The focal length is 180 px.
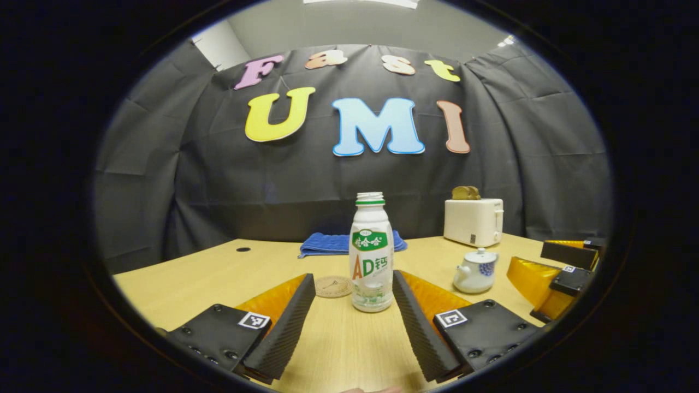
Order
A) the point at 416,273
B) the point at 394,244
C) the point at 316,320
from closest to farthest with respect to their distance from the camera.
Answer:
the point at 316,320 < the point at 416,273 < the point at 394,244

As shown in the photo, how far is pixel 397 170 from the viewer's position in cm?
64.4

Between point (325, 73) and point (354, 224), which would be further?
point (325, 73)

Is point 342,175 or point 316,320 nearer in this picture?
point 316,320

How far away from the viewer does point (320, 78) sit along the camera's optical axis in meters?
0.641

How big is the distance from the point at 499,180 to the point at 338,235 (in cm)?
85.9

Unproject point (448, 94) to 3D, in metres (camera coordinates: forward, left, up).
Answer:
(0.649, -0.512, 0.627)

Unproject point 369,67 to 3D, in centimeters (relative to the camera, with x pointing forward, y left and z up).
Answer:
(64.3, -9.6, 76.4)

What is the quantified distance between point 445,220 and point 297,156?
2.076 feet

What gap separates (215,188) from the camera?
2.048 feet

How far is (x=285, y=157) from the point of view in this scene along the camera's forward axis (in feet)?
2.096

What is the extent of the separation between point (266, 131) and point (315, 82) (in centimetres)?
36.0

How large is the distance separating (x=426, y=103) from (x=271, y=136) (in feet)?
2.360

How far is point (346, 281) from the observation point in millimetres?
337

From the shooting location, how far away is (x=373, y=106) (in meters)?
0.640

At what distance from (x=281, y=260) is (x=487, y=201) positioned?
0.649 m

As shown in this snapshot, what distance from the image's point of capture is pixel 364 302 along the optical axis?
224 millimetres

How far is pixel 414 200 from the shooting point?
2.132 feet

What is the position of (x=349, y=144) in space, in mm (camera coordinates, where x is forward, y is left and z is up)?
(634, 3, 237)

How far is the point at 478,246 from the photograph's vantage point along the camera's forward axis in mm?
415

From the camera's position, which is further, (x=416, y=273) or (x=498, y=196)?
(x=498, y=196)

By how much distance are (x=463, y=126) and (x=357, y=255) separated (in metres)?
0.849

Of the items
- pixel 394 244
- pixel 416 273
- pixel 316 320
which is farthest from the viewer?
pixel 394 244
